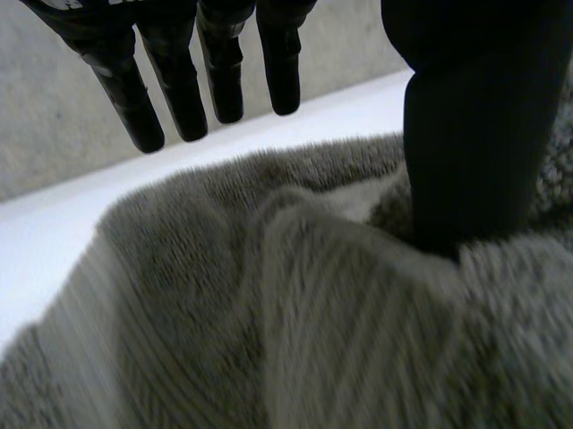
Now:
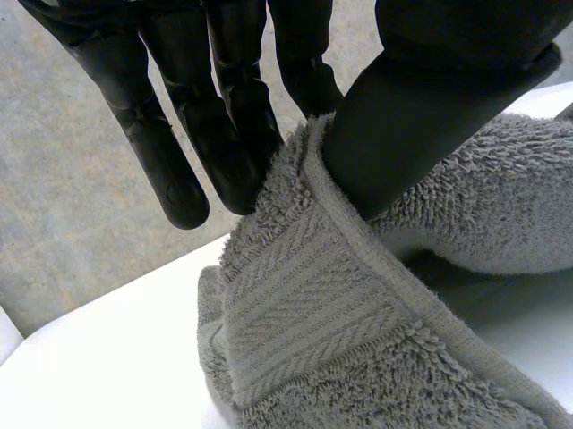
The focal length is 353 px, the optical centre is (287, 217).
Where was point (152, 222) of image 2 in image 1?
[12, 139]
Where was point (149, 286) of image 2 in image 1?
[0, 218]
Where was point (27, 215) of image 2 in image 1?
out of view
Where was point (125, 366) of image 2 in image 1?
out of view
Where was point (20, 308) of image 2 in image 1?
out of view
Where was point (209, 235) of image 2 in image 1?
[93, 164]
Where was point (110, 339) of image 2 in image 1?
out of view
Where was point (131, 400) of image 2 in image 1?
out of view
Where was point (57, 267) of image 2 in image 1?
out of view
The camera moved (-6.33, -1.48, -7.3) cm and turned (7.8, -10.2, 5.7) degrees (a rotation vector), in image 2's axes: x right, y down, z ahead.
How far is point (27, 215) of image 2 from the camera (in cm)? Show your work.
In image 1: out of view, so can't triangulate
Depth by eye: about 60.8 cm
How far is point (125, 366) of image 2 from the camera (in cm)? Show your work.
In image 1: out of view, so can't triangulate
Depth by eye: about 40.9 cm
